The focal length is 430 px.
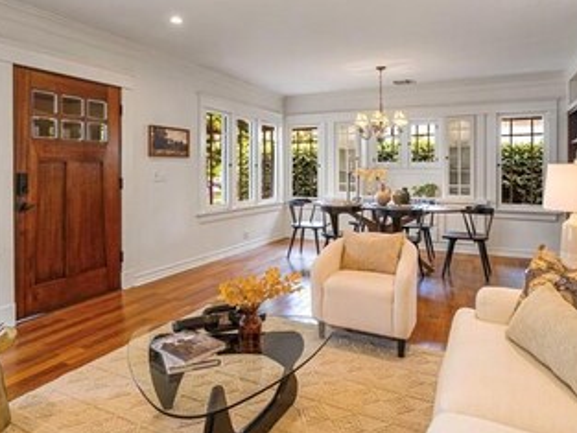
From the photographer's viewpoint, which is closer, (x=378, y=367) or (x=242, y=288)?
(x=242, y=288)

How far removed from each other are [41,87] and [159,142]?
4.82 feet

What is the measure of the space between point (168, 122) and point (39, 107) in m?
1.60

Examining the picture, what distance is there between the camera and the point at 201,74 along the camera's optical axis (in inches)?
214

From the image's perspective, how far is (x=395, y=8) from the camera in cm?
347

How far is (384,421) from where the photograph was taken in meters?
2.26

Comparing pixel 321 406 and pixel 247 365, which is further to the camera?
pixel 321 406

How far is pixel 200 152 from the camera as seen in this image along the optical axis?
556 centimetres

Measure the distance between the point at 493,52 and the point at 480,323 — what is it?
148 inches

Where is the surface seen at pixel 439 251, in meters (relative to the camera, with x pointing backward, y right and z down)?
(-6.58, 2.23, 0.48)

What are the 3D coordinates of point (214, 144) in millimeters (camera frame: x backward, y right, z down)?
(-6017, -1084, -1062)

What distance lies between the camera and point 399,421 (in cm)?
226

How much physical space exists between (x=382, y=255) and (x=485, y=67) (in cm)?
370

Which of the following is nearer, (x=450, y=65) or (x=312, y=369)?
(x=312, y=369)

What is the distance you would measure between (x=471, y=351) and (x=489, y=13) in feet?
9.80

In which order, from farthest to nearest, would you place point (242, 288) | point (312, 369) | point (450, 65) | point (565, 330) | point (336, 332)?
point (450, 65) → point (336, 332) → point (312, 369) → point (242, 288) → point (565, 330)

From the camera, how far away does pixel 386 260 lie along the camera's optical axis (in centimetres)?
323

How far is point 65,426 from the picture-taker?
217cm

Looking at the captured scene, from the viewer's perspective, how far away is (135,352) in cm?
213

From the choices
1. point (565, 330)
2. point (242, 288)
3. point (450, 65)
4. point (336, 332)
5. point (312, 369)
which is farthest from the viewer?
point (450, 65)

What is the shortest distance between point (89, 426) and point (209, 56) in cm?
406

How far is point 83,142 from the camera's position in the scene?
3.97 m

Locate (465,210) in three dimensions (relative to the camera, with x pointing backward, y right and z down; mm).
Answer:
(-4950, 1985, -96)
